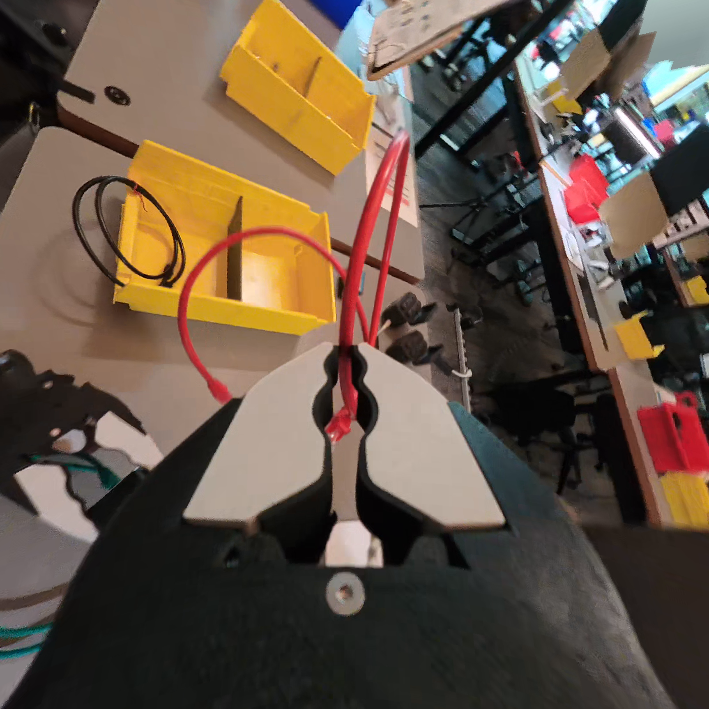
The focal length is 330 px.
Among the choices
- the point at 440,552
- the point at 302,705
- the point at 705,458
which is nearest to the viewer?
the point at 302,705

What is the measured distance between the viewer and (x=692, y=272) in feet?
11.106

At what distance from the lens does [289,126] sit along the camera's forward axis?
699 millimetres

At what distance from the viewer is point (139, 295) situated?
0.403 metres

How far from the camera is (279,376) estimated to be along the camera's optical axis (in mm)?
105

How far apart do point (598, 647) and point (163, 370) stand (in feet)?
1.665

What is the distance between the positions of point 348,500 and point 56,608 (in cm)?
37.7

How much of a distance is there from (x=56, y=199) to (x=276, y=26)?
23.49 inches

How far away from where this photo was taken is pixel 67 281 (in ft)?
1.380

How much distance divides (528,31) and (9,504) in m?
1.660

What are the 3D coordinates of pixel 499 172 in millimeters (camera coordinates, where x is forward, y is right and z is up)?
(3270, 1379, 1730)

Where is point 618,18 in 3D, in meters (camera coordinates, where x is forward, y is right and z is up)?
(1.790, 1.345, 1.711)

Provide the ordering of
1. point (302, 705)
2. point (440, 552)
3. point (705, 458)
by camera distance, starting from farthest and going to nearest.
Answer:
point (705, 458), point (440, 552), point (302, 705)

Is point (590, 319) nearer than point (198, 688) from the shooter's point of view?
No

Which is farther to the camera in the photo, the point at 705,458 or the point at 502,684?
the point at 705,458

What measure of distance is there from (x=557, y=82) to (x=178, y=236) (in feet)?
8.781

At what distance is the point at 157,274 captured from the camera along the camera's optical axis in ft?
1.593

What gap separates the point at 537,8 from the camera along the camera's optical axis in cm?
307.3

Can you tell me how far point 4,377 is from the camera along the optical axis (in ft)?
0.689

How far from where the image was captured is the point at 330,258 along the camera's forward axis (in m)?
0.493

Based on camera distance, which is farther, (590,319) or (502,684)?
(590,319)

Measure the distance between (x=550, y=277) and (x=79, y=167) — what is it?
1933 mm

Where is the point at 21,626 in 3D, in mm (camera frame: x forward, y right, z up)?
(307, -328, -267)
